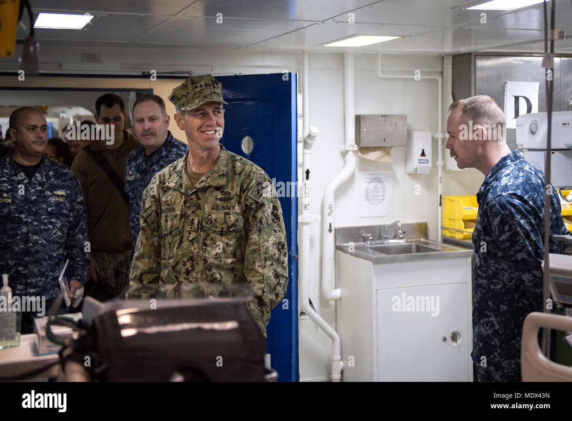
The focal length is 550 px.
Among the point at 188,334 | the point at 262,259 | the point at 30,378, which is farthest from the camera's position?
the point at 262,259

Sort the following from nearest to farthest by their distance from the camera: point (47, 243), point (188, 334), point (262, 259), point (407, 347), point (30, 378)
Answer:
point (188, 334)
point (30, 378)
point (262, 259)
point (47, 243)
point (407, 347)

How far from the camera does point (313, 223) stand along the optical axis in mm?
4250

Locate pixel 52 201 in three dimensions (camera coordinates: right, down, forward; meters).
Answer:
(-1.27, -0.05, 3.01)

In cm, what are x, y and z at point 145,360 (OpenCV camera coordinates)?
(-27, 28, 104)

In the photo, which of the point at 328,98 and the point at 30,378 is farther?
the point at 328,98

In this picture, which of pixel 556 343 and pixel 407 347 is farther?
pixel 407 347

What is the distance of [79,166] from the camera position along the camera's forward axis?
3.52 m

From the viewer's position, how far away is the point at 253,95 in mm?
3516

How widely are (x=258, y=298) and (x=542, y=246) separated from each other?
109cm

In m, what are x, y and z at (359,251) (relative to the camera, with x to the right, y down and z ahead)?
(0.54, 0.30, 4.02)

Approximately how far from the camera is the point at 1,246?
2932 millimetres

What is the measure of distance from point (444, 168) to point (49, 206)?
9.94 feet

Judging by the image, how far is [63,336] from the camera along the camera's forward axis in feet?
5.01

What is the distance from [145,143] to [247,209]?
44.9 inches

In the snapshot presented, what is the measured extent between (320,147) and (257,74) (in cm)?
79

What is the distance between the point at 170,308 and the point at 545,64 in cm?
124

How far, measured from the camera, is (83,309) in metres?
1.20

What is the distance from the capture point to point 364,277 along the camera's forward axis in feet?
12.9

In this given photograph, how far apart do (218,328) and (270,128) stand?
250 cm

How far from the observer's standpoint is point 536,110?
14.4 feet

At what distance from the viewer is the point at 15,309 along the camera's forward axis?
2.12 metres
